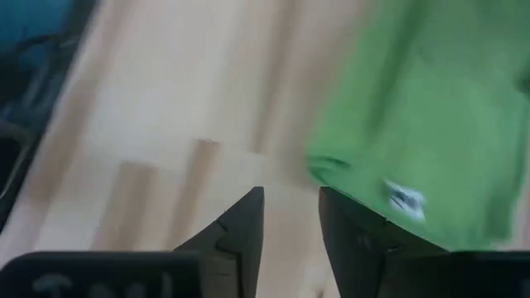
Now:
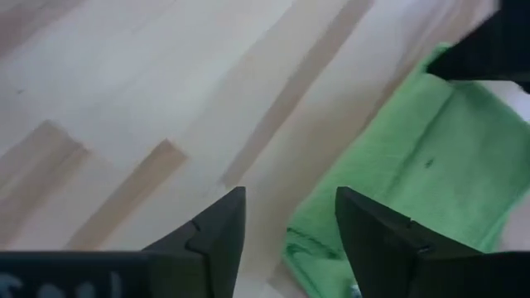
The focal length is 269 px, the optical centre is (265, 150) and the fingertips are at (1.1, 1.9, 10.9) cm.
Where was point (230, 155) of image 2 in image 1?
[249, 126]
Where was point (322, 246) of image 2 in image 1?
[341, 162]
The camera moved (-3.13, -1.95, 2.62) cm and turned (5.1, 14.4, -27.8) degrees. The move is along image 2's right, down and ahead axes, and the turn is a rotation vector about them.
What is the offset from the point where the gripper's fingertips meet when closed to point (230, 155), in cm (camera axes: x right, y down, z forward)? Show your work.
In image 1: (249, 126)
Lens distortion: small
Corrected for the turn = (249, 126) rotated by (-5.1, -14.4, 27.8) degrees = (190, 127)
Disparity in x = 190 - 230 = -40 px
Pixels from centre = 190 - 265 = -75 px
Depth = (focal length * move right - pixels from centre * move ahead) / disparity = (269 * (-3.13) - (-75) * 2.62) / (-40) = (-841.97 - (-196.5)) / (-40) = -645.47 / (-40) = 16.1 cm
Right of the camera = (x - centre x) * depth / focal length = (230 - 265) * 16.1 / 269 = -2.1 cm
Down from the camera = (y - centre y) * depth / focal length = (155 - 150) * 16.1 / 269 = 0.3 cm
Offset = (right, down, depth) - fingertips = (-2.1, 0.3, 16.1) - (1.1, 1.9, 10.9) = (-3.2, -1.6, 5.2) cm
If I closed now, would that point be between the fingertips? no
